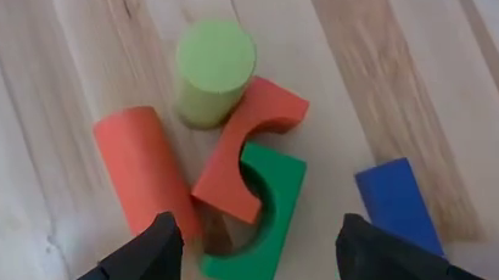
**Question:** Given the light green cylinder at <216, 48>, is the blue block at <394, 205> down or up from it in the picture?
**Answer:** Down

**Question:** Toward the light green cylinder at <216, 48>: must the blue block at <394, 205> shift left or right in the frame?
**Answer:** Left

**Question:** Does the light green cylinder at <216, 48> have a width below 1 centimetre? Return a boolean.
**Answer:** False

